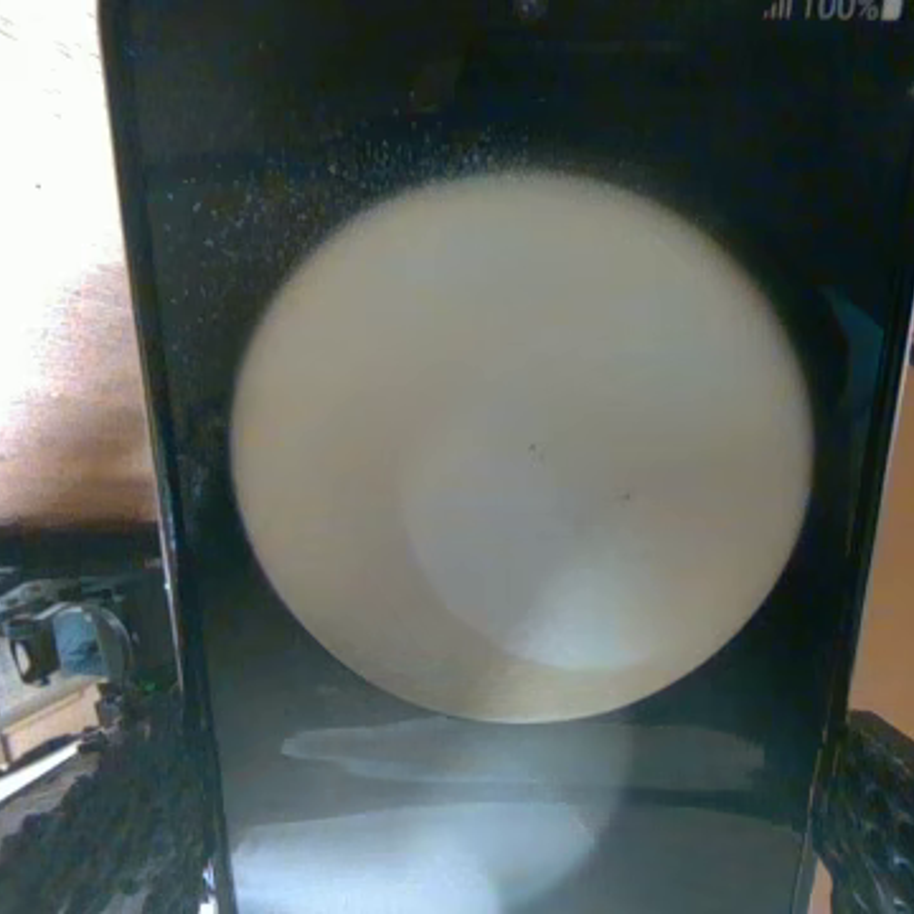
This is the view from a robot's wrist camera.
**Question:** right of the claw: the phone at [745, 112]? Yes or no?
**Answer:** yes

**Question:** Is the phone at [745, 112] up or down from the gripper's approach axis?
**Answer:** up

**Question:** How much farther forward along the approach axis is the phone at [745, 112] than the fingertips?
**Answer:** 0.005 m

